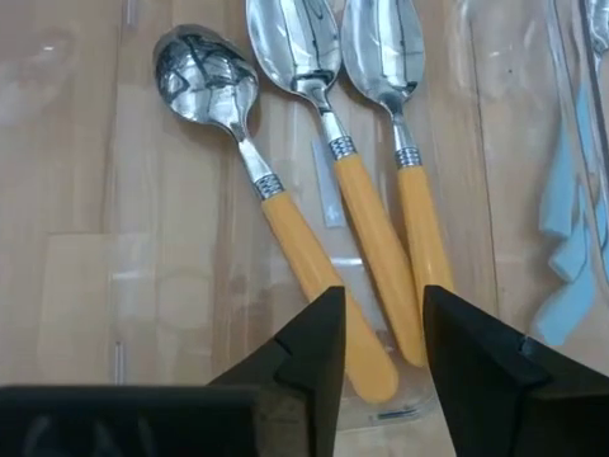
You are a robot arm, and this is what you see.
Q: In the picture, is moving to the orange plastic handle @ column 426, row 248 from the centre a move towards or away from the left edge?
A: away from
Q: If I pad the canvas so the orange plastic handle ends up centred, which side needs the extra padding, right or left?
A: right
